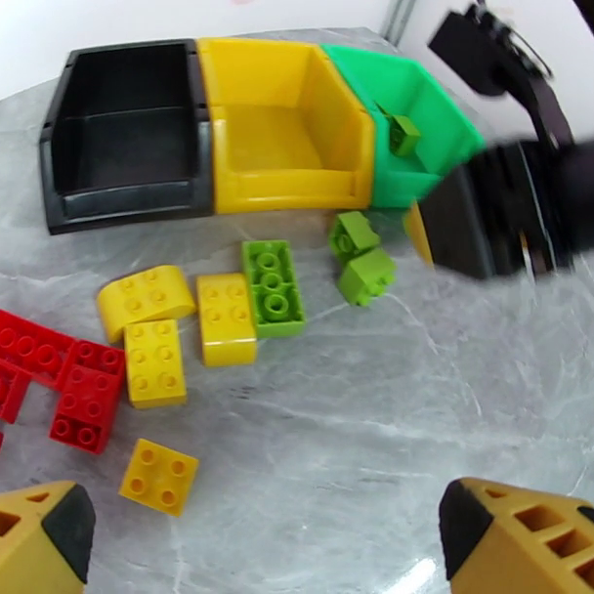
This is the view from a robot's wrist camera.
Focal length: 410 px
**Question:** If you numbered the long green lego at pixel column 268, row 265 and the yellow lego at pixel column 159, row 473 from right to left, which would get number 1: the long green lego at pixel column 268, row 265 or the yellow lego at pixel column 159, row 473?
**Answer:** The long green lego.

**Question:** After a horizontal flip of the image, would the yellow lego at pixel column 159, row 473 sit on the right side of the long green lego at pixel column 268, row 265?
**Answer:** Yes.

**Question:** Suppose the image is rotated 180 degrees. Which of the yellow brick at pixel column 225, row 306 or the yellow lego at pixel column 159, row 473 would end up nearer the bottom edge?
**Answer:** The yellow brick.

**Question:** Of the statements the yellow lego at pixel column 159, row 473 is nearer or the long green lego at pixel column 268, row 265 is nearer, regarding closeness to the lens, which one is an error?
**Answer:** The long green lego is nearer.

